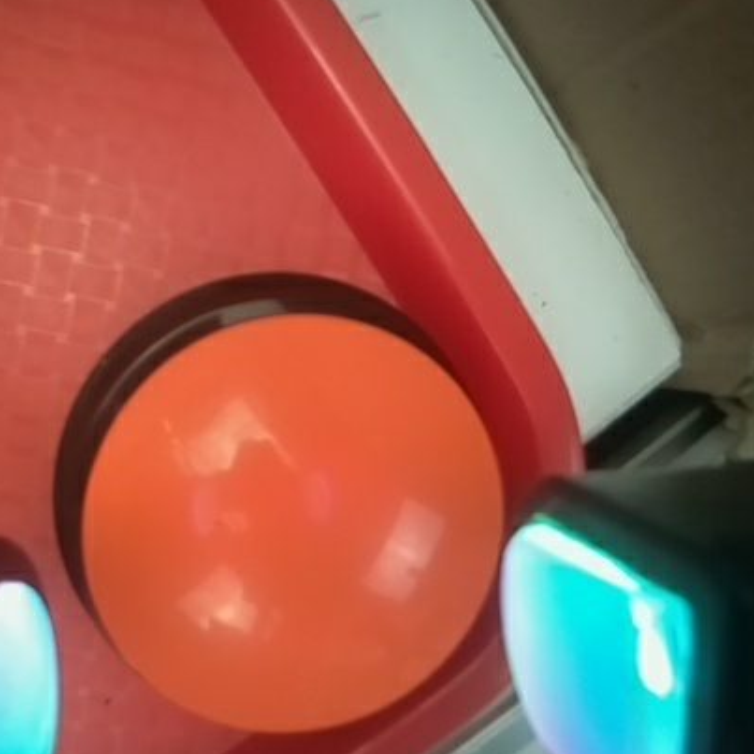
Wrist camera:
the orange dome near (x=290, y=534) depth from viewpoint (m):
0.10
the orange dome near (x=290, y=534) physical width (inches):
3
